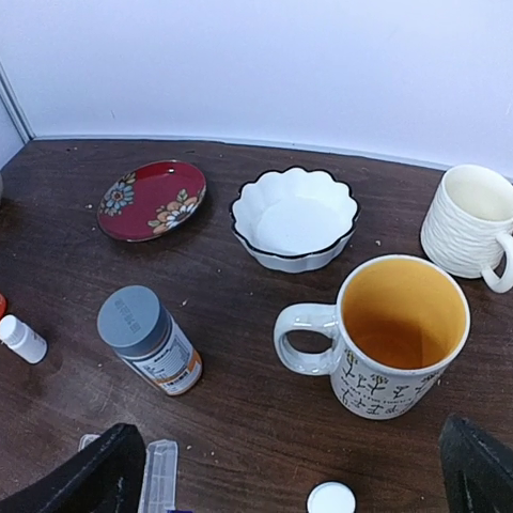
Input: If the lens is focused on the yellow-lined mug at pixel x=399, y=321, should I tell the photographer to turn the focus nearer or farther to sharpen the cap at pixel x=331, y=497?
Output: nearer
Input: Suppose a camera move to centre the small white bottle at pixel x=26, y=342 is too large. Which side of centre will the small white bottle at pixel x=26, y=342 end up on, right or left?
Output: right
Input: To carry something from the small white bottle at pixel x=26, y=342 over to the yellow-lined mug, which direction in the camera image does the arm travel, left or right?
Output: right
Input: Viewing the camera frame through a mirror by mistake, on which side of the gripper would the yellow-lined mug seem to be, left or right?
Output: left
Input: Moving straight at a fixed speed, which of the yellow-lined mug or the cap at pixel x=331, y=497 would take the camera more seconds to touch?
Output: the yellow-lined mug
